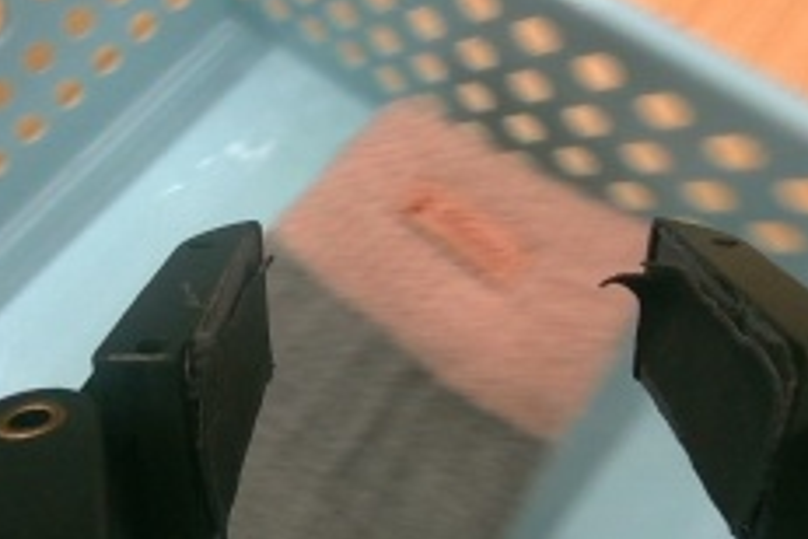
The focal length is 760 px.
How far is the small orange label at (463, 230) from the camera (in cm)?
18.3
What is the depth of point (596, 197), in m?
0.184
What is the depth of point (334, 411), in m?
0.175
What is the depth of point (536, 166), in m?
0.192
